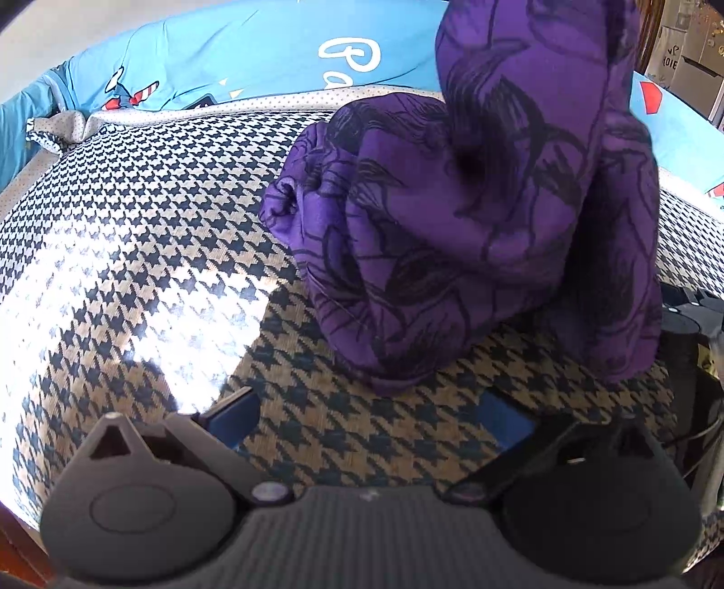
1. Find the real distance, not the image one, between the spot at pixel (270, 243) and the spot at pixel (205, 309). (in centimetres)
7.6 centimeters
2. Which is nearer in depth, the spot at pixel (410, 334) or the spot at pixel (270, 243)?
the spot at pixel (410, 334)
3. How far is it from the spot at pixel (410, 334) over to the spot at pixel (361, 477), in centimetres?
8.1 centimeters
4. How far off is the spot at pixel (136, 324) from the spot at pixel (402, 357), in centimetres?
19.2 centimeters
